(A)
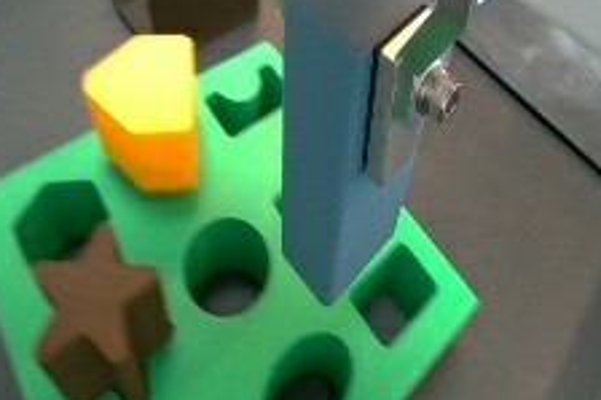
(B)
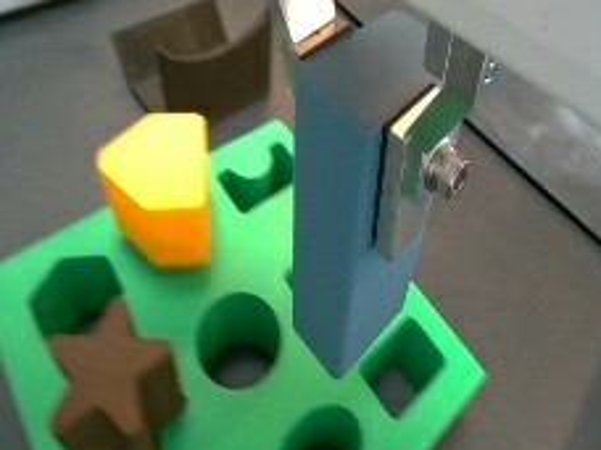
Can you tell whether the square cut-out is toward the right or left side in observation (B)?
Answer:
right
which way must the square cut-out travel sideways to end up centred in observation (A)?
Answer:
left
